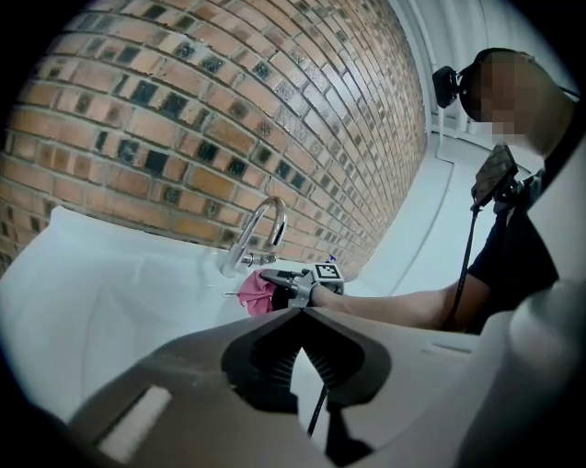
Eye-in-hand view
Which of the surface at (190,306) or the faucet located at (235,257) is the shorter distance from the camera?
The surface at (190,306)
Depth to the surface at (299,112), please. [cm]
32.0 cm
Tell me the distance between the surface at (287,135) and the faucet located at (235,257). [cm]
36.8 cm
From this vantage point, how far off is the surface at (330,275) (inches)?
11.6 in
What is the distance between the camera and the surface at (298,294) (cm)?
27.2 cm
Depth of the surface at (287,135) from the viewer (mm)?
342 mm
